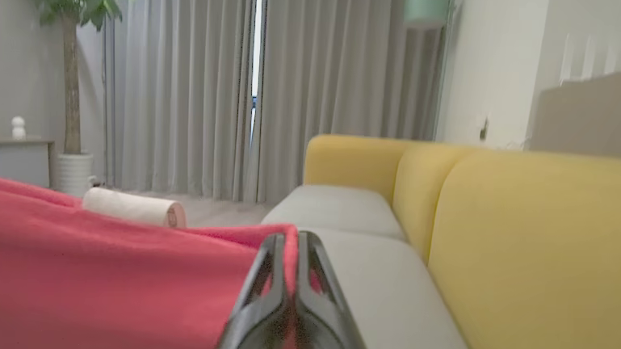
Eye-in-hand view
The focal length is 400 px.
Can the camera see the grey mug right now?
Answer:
nope
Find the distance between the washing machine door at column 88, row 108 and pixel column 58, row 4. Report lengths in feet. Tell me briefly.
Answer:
I don't see any washing machine door in this image.
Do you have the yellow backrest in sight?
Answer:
yep
